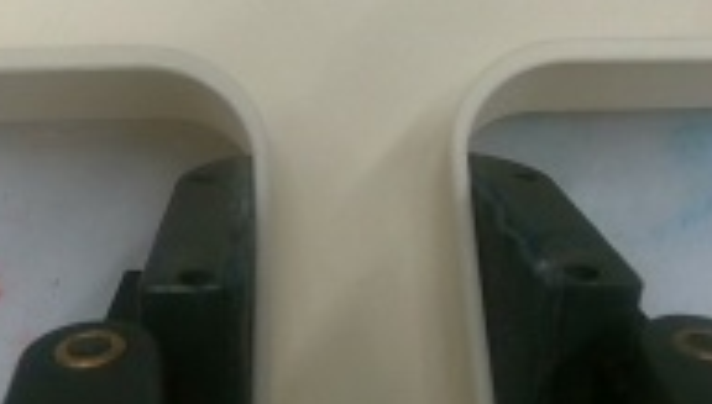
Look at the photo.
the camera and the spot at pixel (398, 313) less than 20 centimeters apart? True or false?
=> True
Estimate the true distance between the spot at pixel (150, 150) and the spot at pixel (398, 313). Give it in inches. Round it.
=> 2 inches
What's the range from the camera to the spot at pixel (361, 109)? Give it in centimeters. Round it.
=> 11 centimeters
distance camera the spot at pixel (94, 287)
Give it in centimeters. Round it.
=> 12 centimeters
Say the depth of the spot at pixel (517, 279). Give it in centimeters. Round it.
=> 8 centimeters
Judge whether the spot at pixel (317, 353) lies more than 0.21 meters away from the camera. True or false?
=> False
